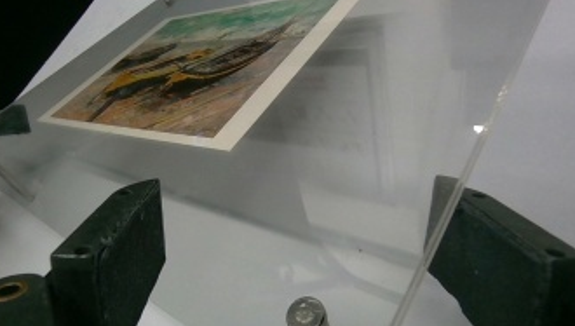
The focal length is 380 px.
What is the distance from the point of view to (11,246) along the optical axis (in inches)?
10.69

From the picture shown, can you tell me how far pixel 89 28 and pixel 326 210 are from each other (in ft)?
1.49

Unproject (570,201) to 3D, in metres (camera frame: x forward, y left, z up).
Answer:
(0.124, -0.088, -0.012)

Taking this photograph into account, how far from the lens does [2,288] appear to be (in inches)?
2.34

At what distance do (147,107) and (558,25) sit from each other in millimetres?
183

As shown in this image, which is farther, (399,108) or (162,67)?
(162,67)

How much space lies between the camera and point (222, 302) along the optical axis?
16.0 cm

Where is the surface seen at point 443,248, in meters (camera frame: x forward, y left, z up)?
(0.091, -0.037, -0.020)

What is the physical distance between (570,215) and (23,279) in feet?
0.48

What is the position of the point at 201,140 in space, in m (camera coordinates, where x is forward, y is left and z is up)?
(0.146, 0.034, 0.009)

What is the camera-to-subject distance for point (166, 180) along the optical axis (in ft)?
0.74

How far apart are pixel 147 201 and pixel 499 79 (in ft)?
0.48

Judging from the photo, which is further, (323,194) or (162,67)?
(162,67)

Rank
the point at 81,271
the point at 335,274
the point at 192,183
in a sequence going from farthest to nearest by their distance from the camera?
the point at 192,183 > the point at 335,274 > the point at 81,271

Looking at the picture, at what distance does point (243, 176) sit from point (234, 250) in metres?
0.04

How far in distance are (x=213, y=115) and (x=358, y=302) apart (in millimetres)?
92

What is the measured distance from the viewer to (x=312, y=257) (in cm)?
15.3

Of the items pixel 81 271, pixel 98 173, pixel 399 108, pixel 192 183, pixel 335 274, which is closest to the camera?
pixel 81 271

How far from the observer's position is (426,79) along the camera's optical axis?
17.7 centimetres

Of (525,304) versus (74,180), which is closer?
(525,304)

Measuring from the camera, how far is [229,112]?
15.5cm

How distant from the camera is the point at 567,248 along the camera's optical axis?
2.57 inches

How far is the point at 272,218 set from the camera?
6.81 inches
